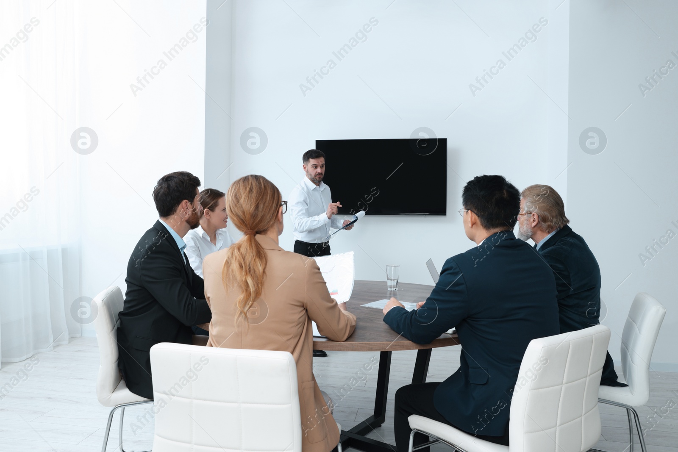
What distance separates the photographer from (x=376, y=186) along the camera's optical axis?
4590mm

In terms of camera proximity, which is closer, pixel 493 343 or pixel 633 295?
pixel 493 343

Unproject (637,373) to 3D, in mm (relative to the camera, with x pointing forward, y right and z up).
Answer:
(2072, 1285, -637)

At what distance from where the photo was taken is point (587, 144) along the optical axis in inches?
151

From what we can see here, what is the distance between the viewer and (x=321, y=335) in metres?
1.78

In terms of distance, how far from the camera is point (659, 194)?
377cm

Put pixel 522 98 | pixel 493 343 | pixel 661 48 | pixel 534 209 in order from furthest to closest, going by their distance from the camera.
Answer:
pixel 522 98
pixel 661 48
pixel 534 209
pixel 493 343

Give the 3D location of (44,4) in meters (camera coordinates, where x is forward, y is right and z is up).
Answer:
(4.11, -2.51, 1.90)

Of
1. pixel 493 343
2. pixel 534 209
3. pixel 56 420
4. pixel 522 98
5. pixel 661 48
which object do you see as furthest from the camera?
pixel 522 98

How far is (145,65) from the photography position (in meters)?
4.58

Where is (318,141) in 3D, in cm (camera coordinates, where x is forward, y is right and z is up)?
(470, -20, 82)

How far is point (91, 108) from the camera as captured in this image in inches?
183

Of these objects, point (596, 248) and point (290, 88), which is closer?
point (596, 248)

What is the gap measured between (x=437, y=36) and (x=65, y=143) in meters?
3.60

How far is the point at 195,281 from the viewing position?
2.13 m

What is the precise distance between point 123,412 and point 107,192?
2.94 meters

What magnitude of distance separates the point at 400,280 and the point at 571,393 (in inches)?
118

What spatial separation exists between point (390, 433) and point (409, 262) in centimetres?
216

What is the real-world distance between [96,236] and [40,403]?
199cm

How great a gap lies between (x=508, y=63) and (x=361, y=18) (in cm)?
147

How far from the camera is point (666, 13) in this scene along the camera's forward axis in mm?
3744

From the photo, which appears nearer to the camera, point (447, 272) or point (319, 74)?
point (447, 272)

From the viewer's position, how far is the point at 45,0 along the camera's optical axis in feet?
13.5
